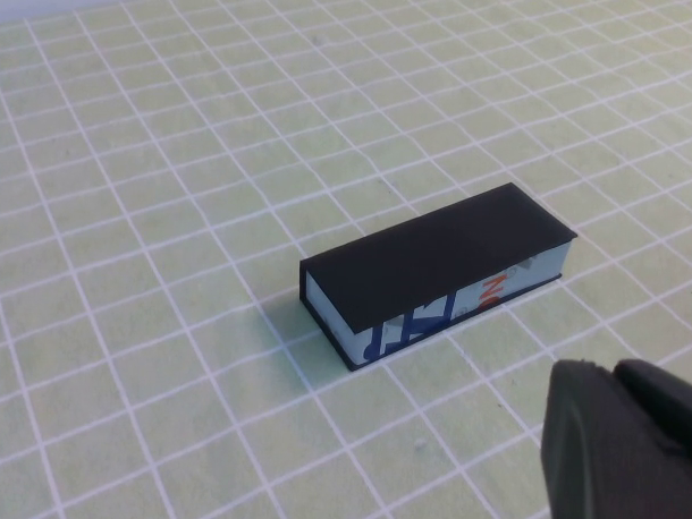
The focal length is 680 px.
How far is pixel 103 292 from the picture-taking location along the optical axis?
445 mm

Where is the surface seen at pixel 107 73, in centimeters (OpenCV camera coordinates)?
(-21.9, -17.1, 63.5)

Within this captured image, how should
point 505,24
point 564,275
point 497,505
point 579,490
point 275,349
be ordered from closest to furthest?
1. point 579,490
2. point 497,505
3. point 275,349
4. point 564,275
5. point 505,24

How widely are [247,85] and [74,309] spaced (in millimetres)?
280

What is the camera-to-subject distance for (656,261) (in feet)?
1.54

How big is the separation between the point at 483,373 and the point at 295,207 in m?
0.19

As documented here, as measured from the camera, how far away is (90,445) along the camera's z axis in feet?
1.21

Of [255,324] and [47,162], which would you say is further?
[47,162]

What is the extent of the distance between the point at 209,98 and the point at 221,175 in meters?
0.11

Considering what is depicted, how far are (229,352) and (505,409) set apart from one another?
0.539 ft

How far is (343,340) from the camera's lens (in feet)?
1.34

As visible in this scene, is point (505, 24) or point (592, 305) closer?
point (592, 305)

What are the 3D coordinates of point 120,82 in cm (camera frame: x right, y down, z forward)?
(-20.3, -16.1, 62.4)

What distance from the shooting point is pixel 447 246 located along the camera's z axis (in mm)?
422

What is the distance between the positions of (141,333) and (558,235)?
0.27 m

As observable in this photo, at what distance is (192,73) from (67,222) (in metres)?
0.21

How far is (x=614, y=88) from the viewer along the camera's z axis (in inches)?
24.62

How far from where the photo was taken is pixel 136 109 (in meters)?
0.59

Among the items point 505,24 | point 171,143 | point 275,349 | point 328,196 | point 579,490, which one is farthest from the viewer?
point 505,24

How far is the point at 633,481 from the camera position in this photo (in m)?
0.08

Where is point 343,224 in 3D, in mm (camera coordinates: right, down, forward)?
(-2, -25, 494)

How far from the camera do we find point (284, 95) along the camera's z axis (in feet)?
2.01

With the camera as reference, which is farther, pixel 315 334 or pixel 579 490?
pixel 315 334
